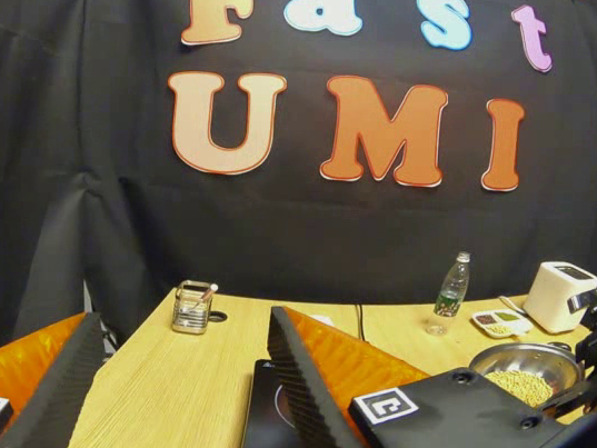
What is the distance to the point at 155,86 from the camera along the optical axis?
0.856 meters

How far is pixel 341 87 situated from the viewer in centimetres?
91.1

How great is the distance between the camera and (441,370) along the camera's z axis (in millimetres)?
670

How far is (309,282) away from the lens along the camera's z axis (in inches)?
41.10

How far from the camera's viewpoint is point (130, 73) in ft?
2.810

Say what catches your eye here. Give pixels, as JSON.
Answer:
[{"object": "cooktop", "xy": [272, 435]}, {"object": "pot", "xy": [520, 360]}]

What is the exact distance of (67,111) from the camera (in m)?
0.780

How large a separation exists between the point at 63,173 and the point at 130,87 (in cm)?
35.2

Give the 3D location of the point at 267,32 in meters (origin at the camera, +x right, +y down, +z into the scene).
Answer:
(-0.054, -0.588, 0.849)

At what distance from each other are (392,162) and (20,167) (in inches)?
38.37

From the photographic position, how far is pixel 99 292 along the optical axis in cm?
96.9

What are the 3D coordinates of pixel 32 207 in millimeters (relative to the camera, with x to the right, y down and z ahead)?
(-630, -21, 685)

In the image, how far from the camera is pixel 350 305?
107.2 centimetres

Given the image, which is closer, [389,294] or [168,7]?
[168,7]

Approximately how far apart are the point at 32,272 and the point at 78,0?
0.939 meters

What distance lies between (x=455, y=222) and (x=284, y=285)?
55.9cm

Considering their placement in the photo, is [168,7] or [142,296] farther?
[142,296]
